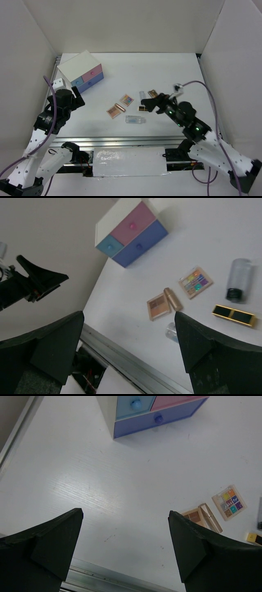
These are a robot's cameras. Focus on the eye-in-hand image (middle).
Prompt: The bottle at (238, 279) — left of the gripper or not?
Response: no

Prompt: Estimate how much forward motion is left before the fingertips come level with the bottle at (238, 279). Use m.
Response: about 0.16 m

